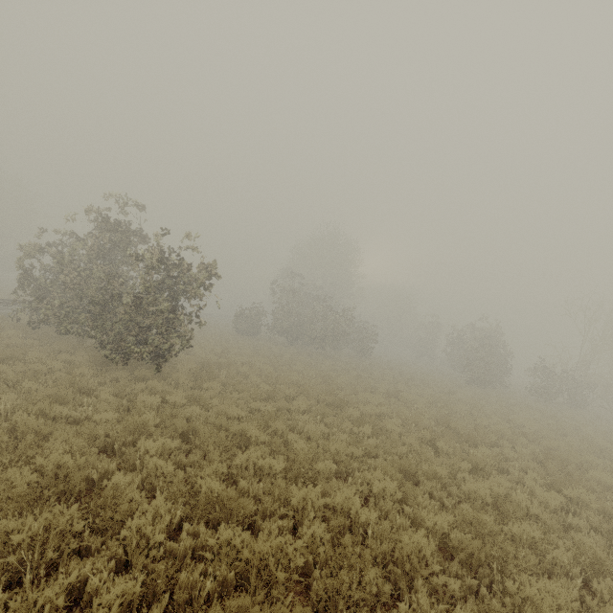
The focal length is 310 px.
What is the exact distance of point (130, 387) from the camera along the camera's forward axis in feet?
32.6

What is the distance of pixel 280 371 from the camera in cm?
1697

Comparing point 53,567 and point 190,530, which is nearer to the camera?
point 53,567

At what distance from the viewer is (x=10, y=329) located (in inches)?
566

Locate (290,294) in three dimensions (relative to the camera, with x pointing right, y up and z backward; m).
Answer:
(-1.60, 1.21, -31.02)

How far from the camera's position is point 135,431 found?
6.91 m

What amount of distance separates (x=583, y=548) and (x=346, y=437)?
5179 millimetres

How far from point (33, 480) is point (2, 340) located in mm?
12521

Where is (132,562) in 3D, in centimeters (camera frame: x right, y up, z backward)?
(-220, -324, -388)

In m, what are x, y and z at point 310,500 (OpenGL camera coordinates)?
(0.08, -3.46, -5.46)

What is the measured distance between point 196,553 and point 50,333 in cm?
1573

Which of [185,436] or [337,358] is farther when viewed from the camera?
[337,358]

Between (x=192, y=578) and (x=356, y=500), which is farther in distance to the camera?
(x=356, y=500)

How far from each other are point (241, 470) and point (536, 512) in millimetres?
6529

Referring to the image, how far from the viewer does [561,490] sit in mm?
8289

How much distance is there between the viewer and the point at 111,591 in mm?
3221

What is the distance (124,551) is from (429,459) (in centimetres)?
765

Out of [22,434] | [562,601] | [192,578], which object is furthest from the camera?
[22,434]

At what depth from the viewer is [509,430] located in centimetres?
1279

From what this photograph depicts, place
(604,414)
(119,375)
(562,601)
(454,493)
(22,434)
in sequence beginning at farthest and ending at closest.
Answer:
(604,414) > (119,375) > (454,493) > (22,434) > (562,601)

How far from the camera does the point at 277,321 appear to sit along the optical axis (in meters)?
31.1

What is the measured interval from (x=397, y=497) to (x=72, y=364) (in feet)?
37.8

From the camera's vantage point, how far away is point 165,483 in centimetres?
563
